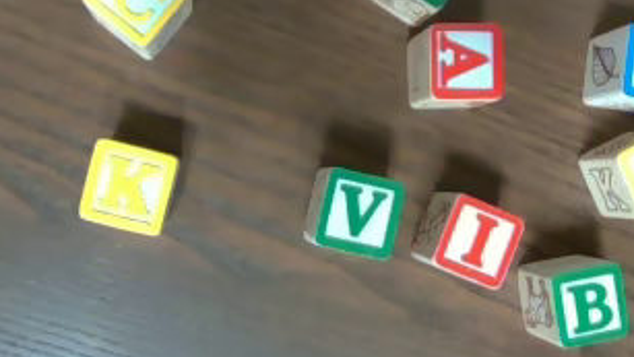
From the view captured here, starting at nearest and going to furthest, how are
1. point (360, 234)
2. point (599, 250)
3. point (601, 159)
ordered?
1. point (360, 234)
2. point (601, 159)
3. point (599, 250)

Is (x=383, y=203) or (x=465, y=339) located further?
(x=465, y=339)

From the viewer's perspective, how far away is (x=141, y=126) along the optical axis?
0.27 metres

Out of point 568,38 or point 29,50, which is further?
point 568,38

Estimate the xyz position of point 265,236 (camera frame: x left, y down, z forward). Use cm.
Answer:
(2.2, 2.4, 27.8)

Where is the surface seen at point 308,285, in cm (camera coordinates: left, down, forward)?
(0.4, 4.5, 28.1)

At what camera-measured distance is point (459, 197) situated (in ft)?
0.86

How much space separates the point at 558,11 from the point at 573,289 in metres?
0.12

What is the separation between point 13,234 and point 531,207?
21.8 cm

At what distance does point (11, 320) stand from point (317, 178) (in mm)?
135

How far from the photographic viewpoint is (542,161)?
29.9 centimetres

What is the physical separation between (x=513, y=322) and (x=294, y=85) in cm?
14.0

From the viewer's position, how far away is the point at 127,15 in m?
0.24

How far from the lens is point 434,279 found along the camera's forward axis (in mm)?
290

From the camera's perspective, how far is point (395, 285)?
28.7cm

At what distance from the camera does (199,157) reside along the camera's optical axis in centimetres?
27.3

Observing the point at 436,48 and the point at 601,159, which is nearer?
the point at 436,48

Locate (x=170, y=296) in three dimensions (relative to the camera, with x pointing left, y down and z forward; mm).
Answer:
(60, 48, 271)

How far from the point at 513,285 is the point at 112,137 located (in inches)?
7.14

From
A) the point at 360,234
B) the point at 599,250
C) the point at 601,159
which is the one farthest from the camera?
the point at 599,250

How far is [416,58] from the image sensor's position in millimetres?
276

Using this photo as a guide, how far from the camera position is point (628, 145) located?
279 millimetres

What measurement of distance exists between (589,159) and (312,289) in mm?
130
